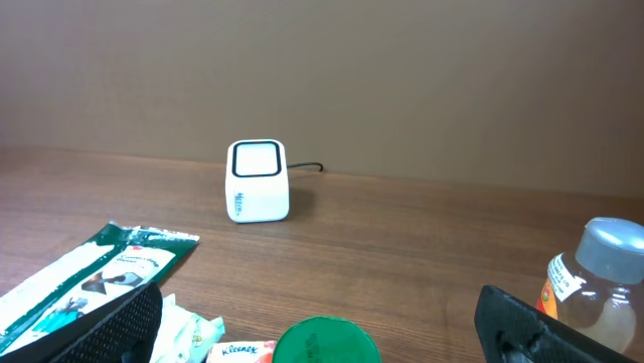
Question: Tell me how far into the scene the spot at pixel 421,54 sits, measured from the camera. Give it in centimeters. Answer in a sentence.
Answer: The camera is separated from the spot at pixel 421,54 by 52.9 cm.

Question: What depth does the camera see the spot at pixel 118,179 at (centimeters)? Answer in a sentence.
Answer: The distance between the lens and the spot at pixel 118,179 is 59.6 cm.

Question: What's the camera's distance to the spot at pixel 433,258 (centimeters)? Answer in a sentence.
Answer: Measured from the camera, the spot at pixel 433,258 is 40.8 cm away.

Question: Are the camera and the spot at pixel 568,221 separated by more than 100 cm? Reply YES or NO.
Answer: NO.

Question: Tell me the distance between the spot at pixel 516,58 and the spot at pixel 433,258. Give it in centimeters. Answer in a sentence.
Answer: The straight-line distance between the spot at pixel 516,58 and the spot at pixel 433,258 is 34.8 cm.

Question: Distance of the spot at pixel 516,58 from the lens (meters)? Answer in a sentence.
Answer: The spot at pixel 516,58 has a depth from the camera of 0.508 m.

